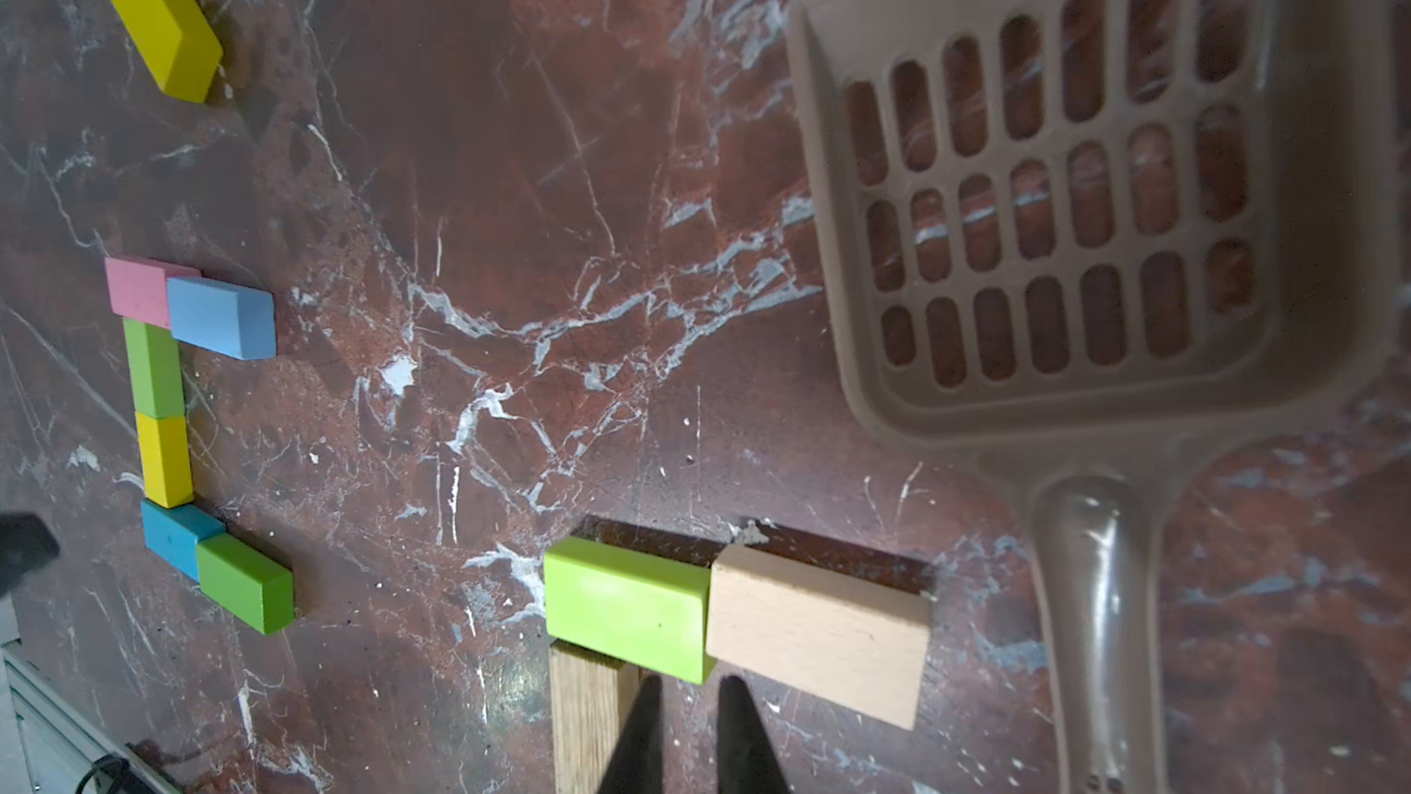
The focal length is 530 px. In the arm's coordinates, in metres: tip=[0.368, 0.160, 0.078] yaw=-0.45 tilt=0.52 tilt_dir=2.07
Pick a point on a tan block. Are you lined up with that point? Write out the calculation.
Tan block: pixel (817, 629)
Going straight down, the gripper lands at: (793, 537)
Offset right in the picture ≈ 0.011 m
Offset up in the picture ≈ -0.018 m
Picture right, in the arm's axes = (cos(yaw), sin(yaw)) = (cos(-0.45), sin(-0.45)) = (0.900, -0.435)
Picture up, in the arm's axes = (-sin(yaw), cos(yaw)) = (0.435, 0.900)
Move = offset right · picture right + offset up · picture up = 0.011 · (0.900, -0.435) + (-0.018) · (0.435, 0.900) = (0.002, -0.021) m
Goal = tip + move = (0.368, 0.160) + (0.002, -0.021) = (0.370, 0.139) m
Length of the move = √(0.002² + (-0.021)²) = 0.021 m
Lined up (within 0.02 m)? 0.021 ≥ 0.02, so no
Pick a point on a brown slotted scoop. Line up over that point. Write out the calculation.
Brown slotted scoop: pixel (1098, 112)
Going straight down, the gripper lands at: (793, 537)
Offset right in the picture ≈ 0.064 m
Offset up in the picture ≈ 0.103 m
Picture right, in the arm's axes = (cos(yaw), sin(yaw)) = (cos(-0.45), sin(-0.45)) = (0.900, -0.435)
Picture up, in the arm's axes = (-sin(yaw), cos(yaw)) = (0.435, 0.900)
Move = offset right · picture right + offset up · picture up = 0.064 · (0.900, -0.435) + 0.103 · (0.435, 0.900) = (0.102, 0.065) m
Goal = tip + move = (0.368, 0.160) + (0.102, 0.065) = (0.470, 0.225) m
Length of the move = √(0.102² + 0.065²) = 0.121 m
Lined up to begin with (within 0.02 m)? 0.121 ≥ 0.02, so no
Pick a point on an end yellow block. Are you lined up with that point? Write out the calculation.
End yellow block: pixel (178, 44)
Going straight down, the gripper lands at: (793, 537)
Offset right in the picture ≈ -0.264 m
Offset up in the picture ≈ 0.166 m
Picture right, in the arm's axes = (cos(yaw), sin(yaw)) = (cos(-0.45), sin(-0.45)) = (0.900, -0.435)
Picture up, in the arm's axes = (-sin(yaw), cos(yaw)) = (0.435, 0.900)
Move = offset right · picture right + offset up · picture up = -0.264 · (0.900, -0.435) + 0.166 · (0.435, 0.900) = (-0.165, 0.264) m
Goal = tip + move = (0.368, 0.160) + (-0.165, 0.264) = (0.203, 0.424) m
Length of the move = √((-0.165)² + 0.264²) = 0.311 m
Lined up (within 0.02 m)? 0.311 ≥ 0.02, so no
